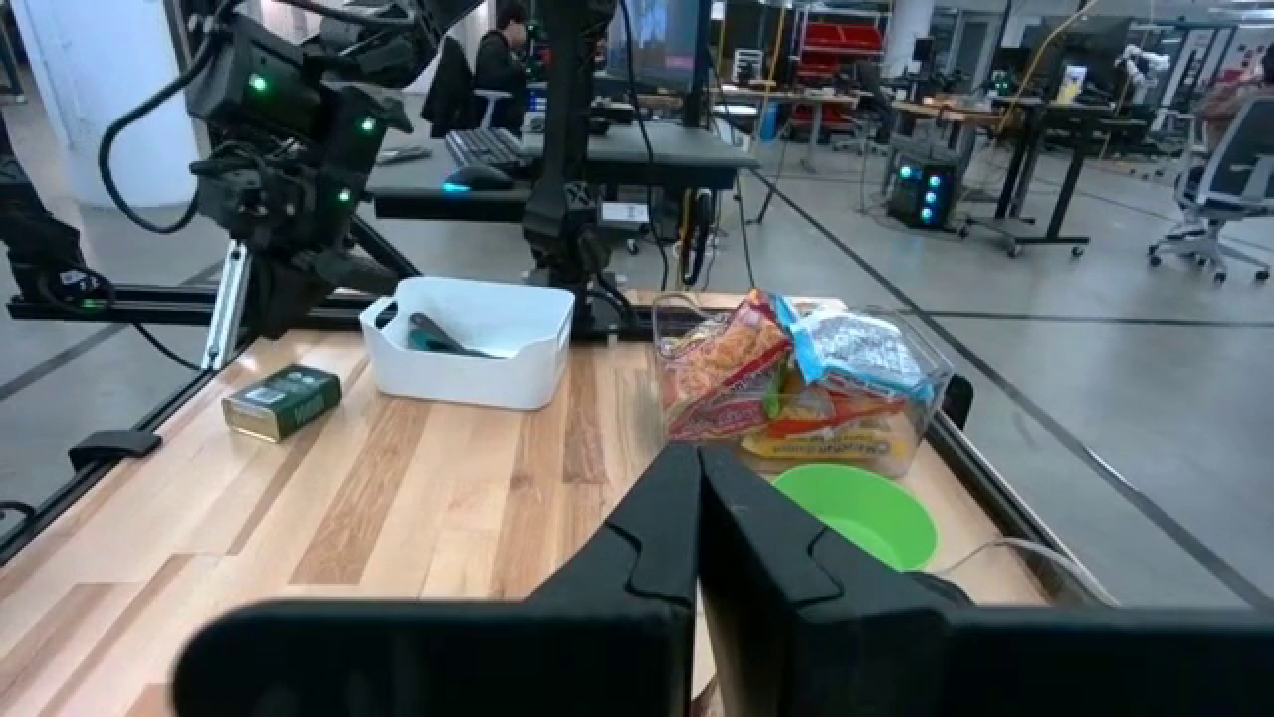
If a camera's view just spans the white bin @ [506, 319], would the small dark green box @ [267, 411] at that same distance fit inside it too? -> Yes.
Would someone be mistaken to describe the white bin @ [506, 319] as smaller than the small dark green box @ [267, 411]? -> Yes.
